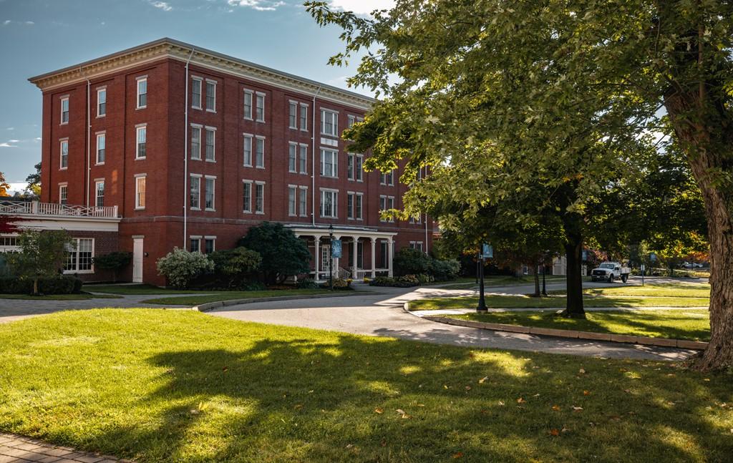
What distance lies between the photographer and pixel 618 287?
43.1 m

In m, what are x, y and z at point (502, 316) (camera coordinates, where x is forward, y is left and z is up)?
(18.52, -4.32, -2.71)

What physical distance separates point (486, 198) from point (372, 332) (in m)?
5.95

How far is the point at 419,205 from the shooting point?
11.2m

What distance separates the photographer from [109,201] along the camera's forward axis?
129 feet

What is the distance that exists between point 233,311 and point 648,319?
13519 mm

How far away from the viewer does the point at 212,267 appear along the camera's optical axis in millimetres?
34594

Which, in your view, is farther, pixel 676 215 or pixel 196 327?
pixel 676 215

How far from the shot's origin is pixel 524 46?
881 cm

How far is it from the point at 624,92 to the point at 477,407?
6.69 meters

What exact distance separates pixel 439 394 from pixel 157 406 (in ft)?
11.0

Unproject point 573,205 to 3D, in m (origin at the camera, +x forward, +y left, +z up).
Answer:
(9.30, -3.31, 0.42)

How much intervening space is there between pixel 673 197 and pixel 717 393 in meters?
9.70

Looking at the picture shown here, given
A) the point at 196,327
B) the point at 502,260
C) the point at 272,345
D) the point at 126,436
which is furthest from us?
the point at 502,260

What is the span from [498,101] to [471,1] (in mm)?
1682

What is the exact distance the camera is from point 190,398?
22.7 ft

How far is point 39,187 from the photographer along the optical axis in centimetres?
7450

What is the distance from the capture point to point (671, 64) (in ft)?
27.0

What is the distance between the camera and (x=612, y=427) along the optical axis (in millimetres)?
5953

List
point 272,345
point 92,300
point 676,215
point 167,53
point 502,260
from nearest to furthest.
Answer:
point 272,345, point 676,215, point 92,300, point 502,260, point 167,53

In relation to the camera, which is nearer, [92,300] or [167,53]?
[92,300]

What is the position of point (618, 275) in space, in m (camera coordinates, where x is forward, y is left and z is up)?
(55.81, -24.15, -4.19)

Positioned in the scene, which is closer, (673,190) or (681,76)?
(681,76)
